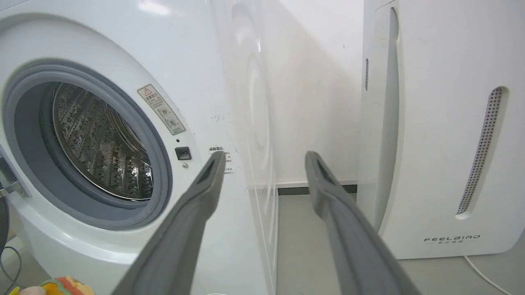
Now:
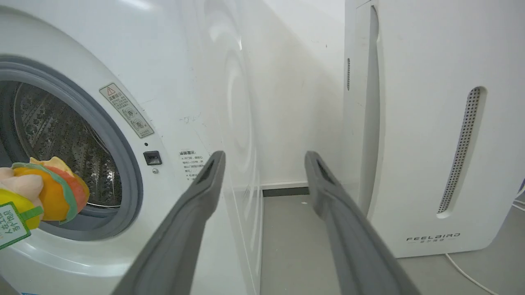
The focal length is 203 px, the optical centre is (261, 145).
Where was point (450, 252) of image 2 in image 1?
[470, 254]
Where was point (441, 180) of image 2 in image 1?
[461, 180]
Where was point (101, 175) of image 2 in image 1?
[127, 171]
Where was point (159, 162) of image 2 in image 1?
[189, 157]
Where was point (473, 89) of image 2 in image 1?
[494, 89]
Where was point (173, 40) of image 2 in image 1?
[208, 45]
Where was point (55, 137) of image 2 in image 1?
[85, 134]
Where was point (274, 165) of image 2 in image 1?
[289, 164]
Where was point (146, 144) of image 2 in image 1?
[177, 140]
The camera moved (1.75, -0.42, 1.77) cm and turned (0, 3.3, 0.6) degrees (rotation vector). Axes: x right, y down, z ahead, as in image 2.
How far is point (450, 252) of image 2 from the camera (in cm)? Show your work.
Match in image 1: (470, 254)
Lens distortion: too large to triangulate
Depth ≈ 56.9 cm
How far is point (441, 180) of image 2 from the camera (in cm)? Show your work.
Match in image 1: (461, 180)
Lens distortion: too large to triangulate
Depth ≈ 44.8 cm
